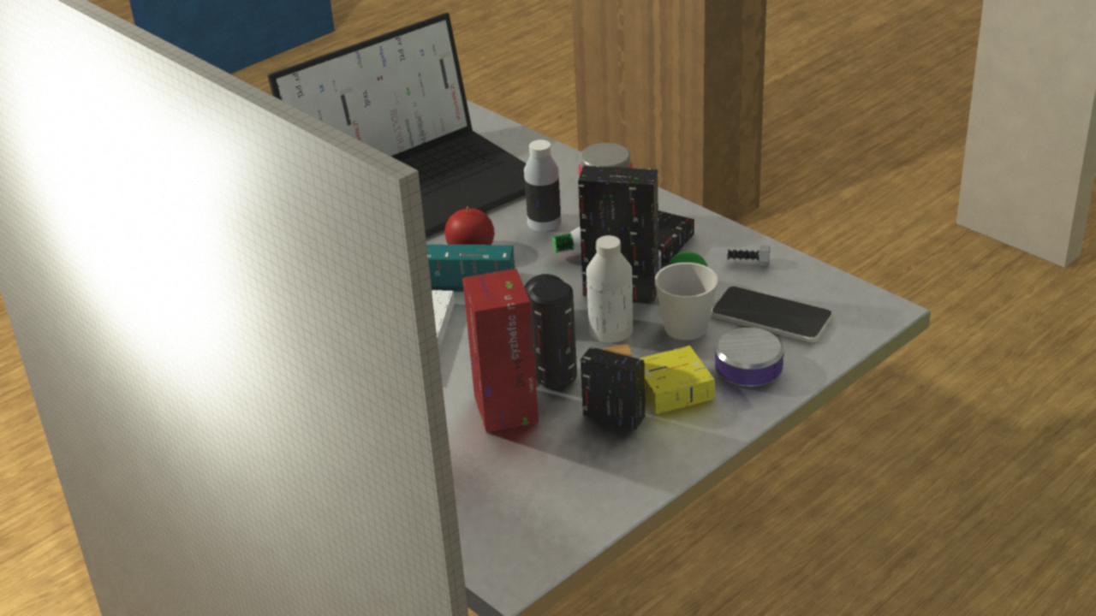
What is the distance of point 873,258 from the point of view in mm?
3450

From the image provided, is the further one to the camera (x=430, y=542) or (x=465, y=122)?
(x=465, y=122)

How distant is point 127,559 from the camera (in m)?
2.223

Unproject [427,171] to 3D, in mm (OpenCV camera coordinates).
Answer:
(-185, -210, 2327)

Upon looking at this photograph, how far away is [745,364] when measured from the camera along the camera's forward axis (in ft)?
6.067

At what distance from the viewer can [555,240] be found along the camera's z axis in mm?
2103

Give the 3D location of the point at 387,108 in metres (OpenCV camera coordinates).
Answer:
(-0.248, -0.308, 2.330)

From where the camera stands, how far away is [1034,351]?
313.7 cm

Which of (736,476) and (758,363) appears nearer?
(758,363)

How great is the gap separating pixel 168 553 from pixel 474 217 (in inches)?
24.58

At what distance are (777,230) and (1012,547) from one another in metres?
1.117

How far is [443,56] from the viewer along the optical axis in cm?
236.5

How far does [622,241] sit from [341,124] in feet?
1.793

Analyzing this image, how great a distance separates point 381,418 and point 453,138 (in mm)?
1073

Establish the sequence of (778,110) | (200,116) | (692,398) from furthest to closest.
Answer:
(778,110) > (692,398) > (200,116)

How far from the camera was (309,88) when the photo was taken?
2.243 m

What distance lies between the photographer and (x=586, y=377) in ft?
5.905
